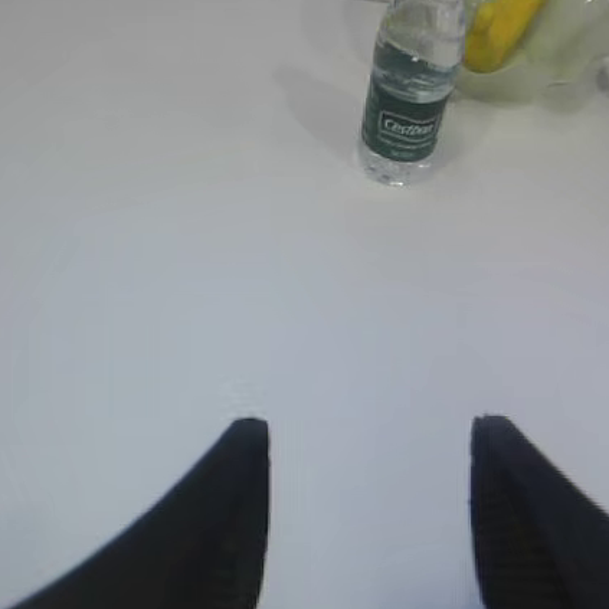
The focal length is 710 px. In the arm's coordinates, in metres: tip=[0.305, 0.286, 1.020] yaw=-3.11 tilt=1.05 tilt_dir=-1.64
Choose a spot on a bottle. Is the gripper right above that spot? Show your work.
Bottle: pixel (421, 35)
Where the gripper would land: below the image
Gap right in the image: about 0.057 m
Gap up in the image: about 0.348 m
Image right, in the arm's axes = (cos(yaw), sin(yaw)) = (cos(-3.11), sin(-3.11)) = (-1.000, -0.032)
Image up, in the arm's axes = (-sin(yaw), cos(yaw)) = (0.032, -1.000)
Move = gap right * image right + gap up * image up = 0.057 * (-1.000, -0.032) + 0.348 * (0.032, -1.000) = (-0.046, -0.350) m
Target = tip + move = (0.305, 0.286) + (-0.046, -0.350) = (0.259, -0.064) m
Distance to move = sqrt((-0.046)^2 + (-0.350)^2) = 0.353 m
Lined up (within 0.02 m)? 0.353 >= 0.02, so no
